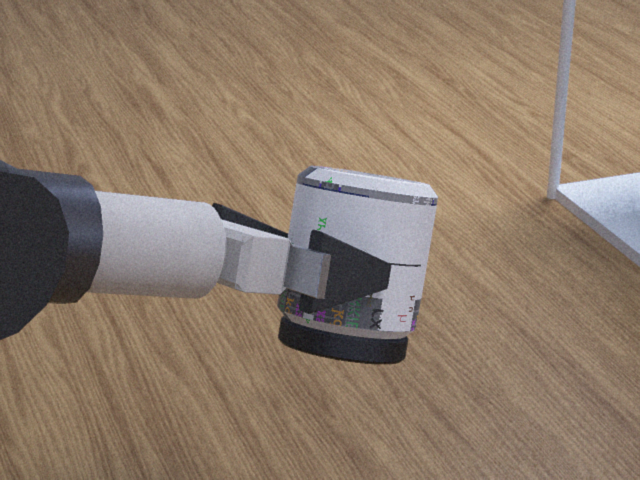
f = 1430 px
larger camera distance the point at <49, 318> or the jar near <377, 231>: point at <49, 318>
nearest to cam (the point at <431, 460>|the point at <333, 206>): point at <333, 206>
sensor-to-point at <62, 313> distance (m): 1.31
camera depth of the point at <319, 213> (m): 0.79
